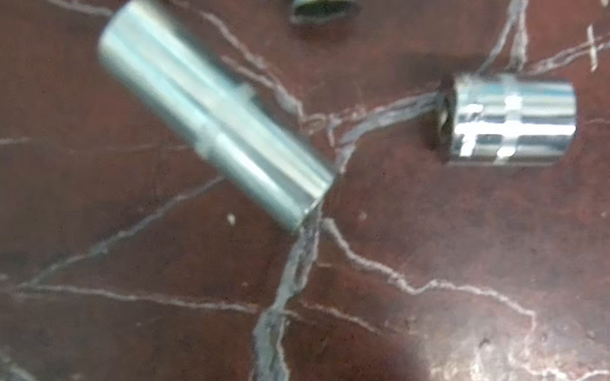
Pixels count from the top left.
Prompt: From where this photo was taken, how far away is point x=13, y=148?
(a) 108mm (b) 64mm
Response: a

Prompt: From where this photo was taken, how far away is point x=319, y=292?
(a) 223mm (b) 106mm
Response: b

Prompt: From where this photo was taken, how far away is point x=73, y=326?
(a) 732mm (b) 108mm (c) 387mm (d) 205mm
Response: b

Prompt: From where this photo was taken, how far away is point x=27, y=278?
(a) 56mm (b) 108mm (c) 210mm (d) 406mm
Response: b

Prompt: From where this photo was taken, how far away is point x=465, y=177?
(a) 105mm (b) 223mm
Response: a

